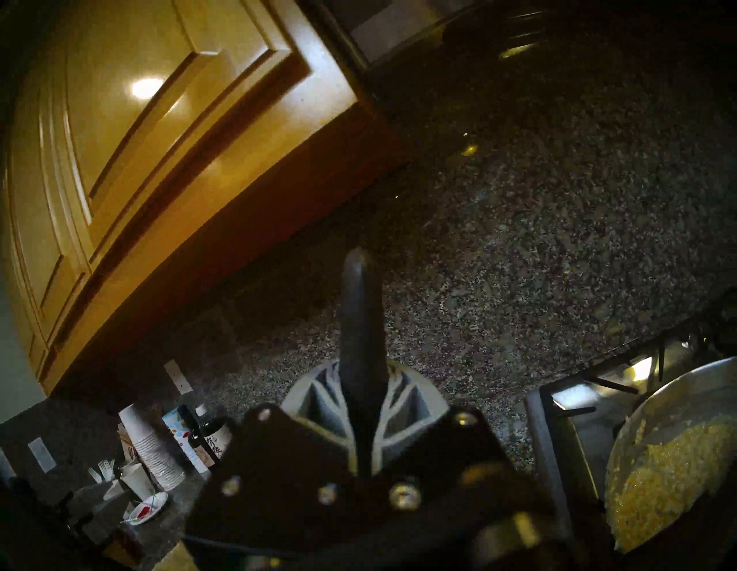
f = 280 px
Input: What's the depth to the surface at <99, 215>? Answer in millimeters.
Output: approximately 306 millimeters
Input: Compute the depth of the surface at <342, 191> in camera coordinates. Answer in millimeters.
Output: approximately 445 millimeters
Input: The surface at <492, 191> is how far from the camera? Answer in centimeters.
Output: approximately 44.0 centimeters
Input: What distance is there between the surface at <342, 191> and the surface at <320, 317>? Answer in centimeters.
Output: approximately 27.1 centimeters
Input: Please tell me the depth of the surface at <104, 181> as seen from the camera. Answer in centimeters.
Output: approximately 29.7 centimeters
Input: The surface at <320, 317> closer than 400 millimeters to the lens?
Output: no
